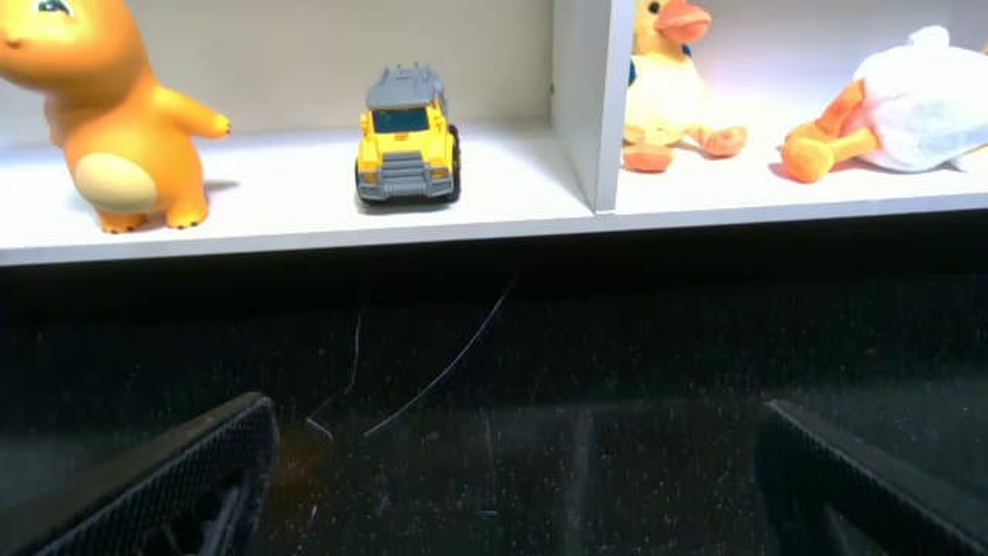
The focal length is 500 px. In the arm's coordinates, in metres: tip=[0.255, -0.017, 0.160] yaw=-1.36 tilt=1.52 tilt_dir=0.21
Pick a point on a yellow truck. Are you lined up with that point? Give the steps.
Yellow truck: at (411, 138)
Going straight down, the gripper lands: below the image
Error right in the image ≈ -0.056 m
Error up in the image ≈ 0.222 m
Image right, in the arm's axes = (cos(yaw), sin(yaw)) = (cos(-1.36), sin(-1.36)) = (0.209, -0.978)
Image up, in the arm's axes = (-sin(yaw), cos(yaw)) = (0.978, 0.209)
Move = error right × image right + error up × image up = -0.056 × (0.209, -0.978) + 0.222 × (0.978, 0.209) = (0.205, 0.101) m
Target = tip + move = (0.255, -0.017) + (0.205, 0.101) = (0.460, 0.084) m
Distance to move = √(0.205² + 0.101²) = 0.229 m
Lined up (within 0.02 m)? 0.229 ≥ 0.02, so no
